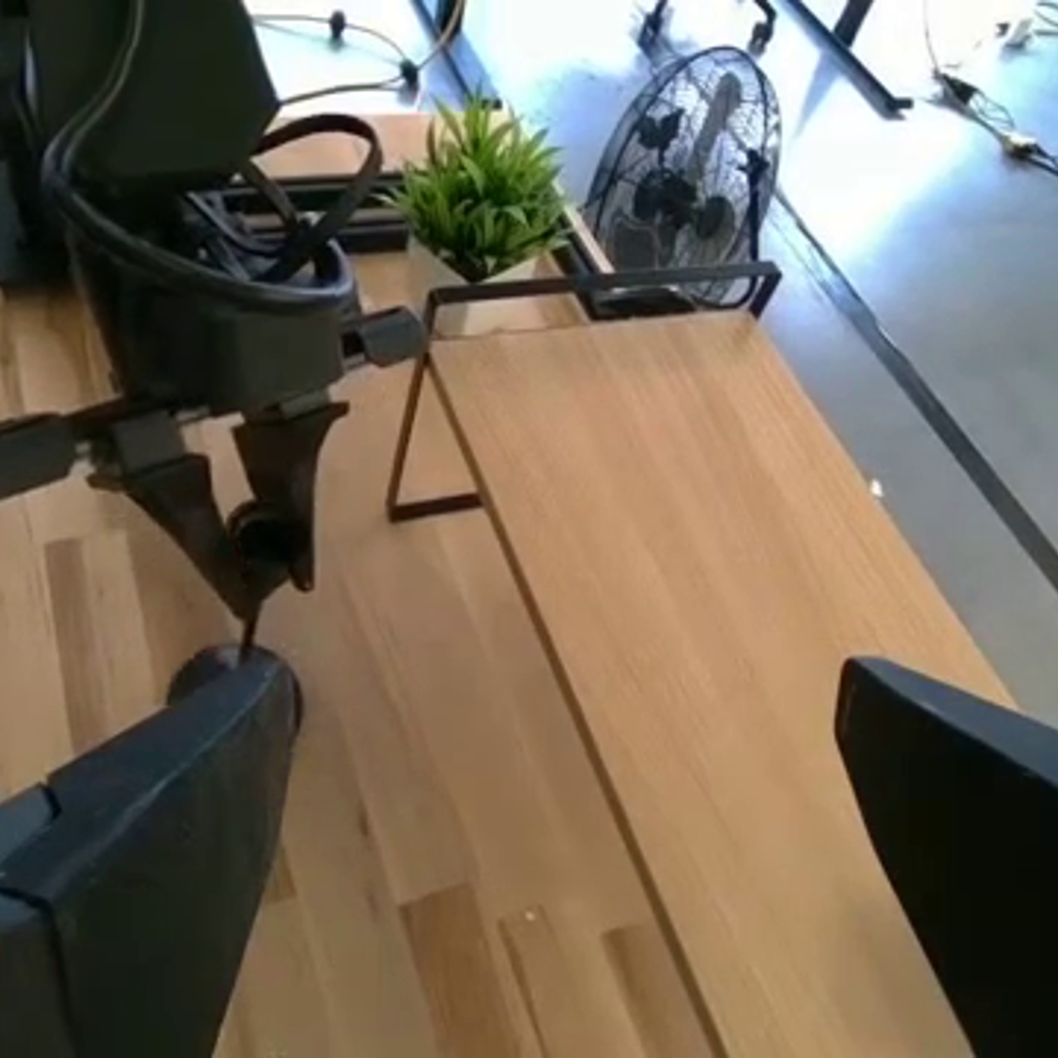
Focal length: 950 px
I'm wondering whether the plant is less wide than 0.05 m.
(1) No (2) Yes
(1)

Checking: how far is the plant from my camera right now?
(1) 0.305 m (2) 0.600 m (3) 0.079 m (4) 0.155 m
(2)

